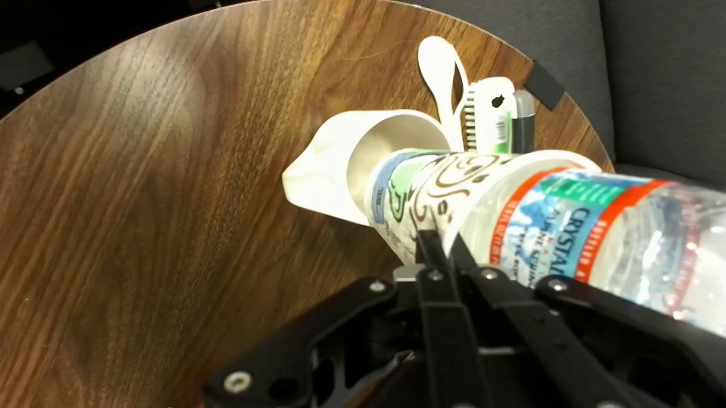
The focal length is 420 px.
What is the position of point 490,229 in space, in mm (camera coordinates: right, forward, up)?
(47, 157, -9)

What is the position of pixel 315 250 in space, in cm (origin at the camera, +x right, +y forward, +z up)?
(-4.5, 37.0, -3.9)

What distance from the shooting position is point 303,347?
9.4 cm

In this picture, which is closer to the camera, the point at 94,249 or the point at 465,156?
the point at 465,156

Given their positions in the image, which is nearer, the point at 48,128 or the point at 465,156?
the point at 465,156

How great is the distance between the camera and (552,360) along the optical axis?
0.08 metres

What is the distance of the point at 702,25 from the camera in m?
1.07

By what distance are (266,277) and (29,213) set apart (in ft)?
0.56

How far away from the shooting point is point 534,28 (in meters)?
1.17

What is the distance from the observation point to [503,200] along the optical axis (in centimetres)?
15.6

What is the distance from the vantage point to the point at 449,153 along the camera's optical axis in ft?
0.69

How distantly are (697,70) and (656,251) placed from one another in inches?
53.08

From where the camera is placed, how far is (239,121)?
32.2cm

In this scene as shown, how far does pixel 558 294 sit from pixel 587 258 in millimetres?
18

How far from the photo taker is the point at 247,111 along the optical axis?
1.056 feet

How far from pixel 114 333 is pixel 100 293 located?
0.03 metres

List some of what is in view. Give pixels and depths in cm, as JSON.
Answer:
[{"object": "outer bar", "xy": [291, 339], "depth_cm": 9.7}, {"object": "linkage", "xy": [624, 323], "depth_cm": 10.4}]

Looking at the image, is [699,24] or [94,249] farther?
[699,24]
